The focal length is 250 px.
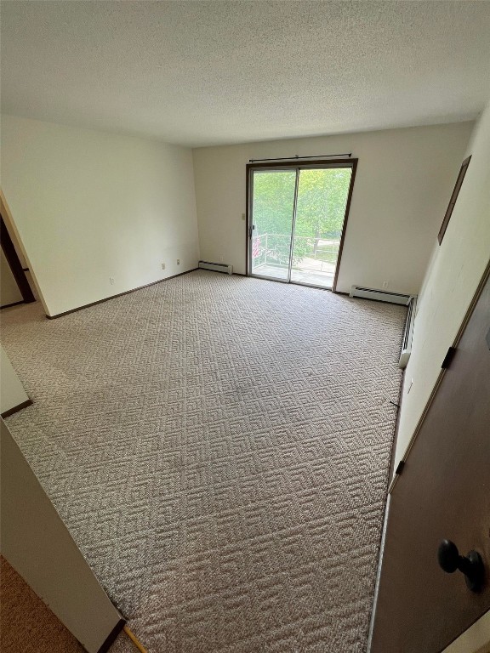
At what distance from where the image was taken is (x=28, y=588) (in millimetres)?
1021

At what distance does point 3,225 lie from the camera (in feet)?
11.0

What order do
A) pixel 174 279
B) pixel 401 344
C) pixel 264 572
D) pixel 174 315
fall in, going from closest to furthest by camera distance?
pixel 264 572 → pixel 401 344 → pixel 174 315 → pixel 174 279

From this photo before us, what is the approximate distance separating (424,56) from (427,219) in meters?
2.30

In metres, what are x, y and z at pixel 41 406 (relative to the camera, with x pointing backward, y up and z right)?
(-1.94, -0.63, -1.61)

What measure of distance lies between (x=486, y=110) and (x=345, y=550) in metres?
3.29

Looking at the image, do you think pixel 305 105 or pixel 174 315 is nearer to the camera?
pixel 305 105

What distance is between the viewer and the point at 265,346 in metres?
2.74

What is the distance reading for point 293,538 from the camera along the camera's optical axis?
1.21 m

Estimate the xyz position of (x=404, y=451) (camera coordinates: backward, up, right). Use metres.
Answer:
(-1.26, -0.64, 0.82)

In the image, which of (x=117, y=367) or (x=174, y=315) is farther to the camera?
(x=174, y=315)

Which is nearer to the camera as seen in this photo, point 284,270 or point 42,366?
point 42,366

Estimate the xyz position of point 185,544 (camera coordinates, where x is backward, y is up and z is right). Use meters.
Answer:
(-1.19, -1.05, -0.29)

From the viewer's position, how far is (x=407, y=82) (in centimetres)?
169

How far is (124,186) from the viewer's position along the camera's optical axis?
3676 millimetres

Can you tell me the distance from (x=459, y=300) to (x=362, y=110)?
2.34 metres

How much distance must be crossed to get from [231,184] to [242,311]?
8.02 feet

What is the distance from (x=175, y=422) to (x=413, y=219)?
3763mm

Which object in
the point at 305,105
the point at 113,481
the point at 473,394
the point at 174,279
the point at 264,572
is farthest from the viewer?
the point at 174,279

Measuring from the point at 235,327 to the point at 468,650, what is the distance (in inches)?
111

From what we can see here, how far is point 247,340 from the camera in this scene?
2844 mm

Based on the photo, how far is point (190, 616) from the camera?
3.22 ft

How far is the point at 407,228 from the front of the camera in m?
3.34
